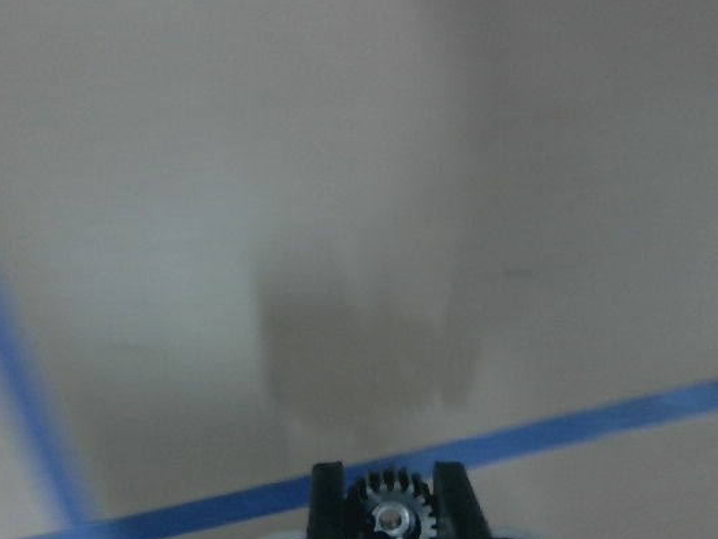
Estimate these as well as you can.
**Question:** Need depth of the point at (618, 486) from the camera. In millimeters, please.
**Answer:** 190 mm

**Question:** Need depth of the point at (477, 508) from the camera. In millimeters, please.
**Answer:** 131 mm

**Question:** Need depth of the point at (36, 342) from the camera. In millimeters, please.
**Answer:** 173 mm

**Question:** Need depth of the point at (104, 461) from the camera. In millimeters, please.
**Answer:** 180 mm

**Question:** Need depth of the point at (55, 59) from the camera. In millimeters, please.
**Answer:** 162 mm

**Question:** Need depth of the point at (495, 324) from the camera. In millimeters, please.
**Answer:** 180 mm

